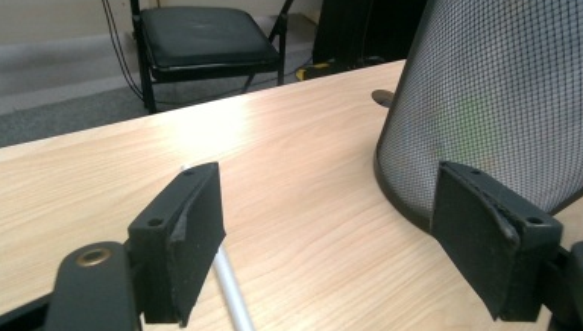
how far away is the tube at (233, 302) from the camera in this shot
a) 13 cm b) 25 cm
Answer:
b
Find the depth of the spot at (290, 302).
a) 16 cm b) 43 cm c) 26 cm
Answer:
c
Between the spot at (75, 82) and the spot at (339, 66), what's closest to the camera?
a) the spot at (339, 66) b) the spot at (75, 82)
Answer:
b
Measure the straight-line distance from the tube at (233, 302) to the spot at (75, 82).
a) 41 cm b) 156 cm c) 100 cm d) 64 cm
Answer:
b
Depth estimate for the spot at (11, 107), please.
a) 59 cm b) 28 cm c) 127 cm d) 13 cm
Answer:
c
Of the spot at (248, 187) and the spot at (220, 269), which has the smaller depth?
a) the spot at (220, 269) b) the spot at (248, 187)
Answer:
a
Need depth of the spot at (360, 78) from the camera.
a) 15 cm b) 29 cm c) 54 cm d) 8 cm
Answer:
c
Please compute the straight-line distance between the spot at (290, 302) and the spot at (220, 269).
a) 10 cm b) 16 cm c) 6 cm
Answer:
c
